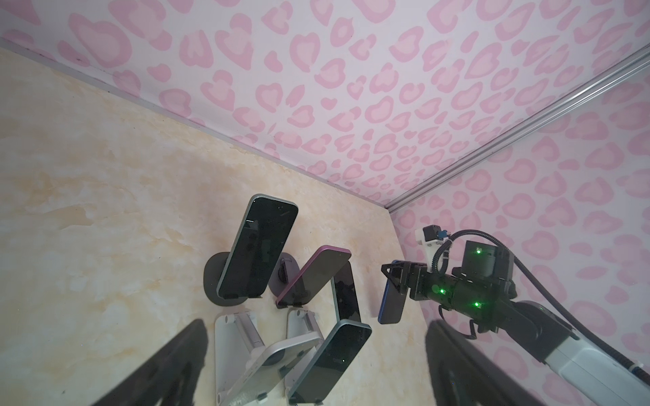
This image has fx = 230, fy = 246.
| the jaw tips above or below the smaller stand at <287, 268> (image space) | Below. |
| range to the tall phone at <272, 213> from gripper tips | 21.3 cm. |
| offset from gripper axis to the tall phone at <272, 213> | 5.5 cm left, then 5.6 cm down. |
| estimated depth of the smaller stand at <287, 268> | 44.2 cm. |
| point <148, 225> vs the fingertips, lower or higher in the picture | Higher. |
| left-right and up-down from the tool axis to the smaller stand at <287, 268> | 5.1 cm left, then 21.7 cm down. |
